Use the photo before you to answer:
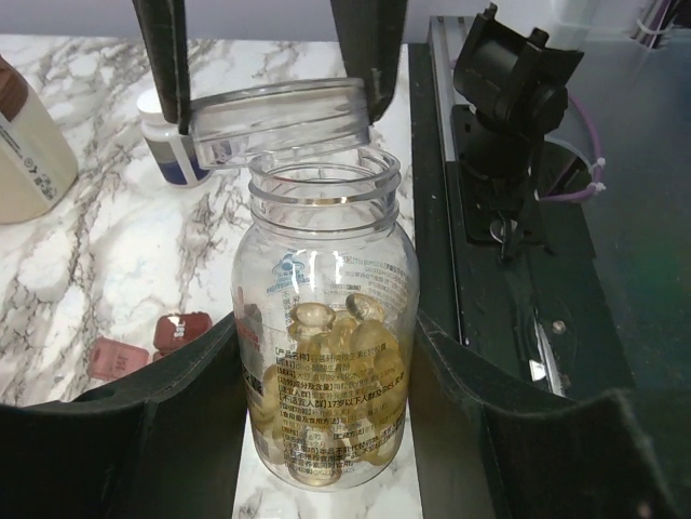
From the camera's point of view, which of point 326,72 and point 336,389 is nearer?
point 336,389

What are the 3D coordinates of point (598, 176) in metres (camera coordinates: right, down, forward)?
(0.253, -0.089, 0.424)

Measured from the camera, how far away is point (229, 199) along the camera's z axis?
421 millimetres

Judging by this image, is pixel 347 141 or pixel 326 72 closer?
pixel 347 141

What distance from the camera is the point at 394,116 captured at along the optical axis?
1.623 feet

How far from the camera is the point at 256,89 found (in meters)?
0.08

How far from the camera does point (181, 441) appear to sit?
81 mm

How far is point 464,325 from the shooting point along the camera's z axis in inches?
13.62

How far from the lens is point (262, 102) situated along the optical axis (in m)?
0.08

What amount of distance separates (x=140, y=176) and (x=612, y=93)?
56.1 centimetres

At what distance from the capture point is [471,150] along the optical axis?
41.7 cm

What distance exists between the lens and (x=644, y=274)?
366 mm

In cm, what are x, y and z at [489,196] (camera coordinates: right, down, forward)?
(13.8, -6.7, 41.1)

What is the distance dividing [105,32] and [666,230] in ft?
2.54

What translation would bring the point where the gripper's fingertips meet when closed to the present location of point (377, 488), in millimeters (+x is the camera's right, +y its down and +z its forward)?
(25, 128, 127)

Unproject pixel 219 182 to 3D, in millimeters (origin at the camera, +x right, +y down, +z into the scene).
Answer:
(-133, -85, 435)

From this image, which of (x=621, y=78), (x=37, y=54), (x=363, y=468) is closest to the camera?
(x=363, y=468)

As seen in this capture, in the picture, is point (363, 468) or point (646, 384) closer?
point (363, 468)

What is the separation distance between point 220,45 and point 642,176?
551 millimetres

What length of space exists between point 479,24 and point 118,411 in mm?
358

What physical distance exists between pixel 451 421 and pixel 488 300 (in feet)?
0.97

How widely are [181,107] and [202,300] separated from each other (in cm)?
29.3

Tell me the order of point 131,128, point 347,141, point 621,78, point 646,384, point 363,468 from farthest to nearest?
point 621,78 > point 131,128 > point 646,384 > point 363,468 > point 347,141

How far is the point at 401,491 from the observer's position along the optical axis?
0.28 metres

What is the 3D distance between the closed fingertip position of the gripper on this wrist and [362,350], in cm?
4.7

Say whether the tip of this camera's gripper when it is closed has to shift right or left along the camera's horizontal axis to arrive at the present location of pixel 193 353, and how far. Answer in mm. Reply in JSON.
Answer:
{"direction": "left", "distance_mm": 31}

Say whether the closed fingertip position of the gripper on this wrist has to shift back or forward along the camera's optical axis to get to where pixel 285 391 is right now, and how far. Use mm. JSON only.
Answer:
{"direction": "back", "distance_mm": 41}
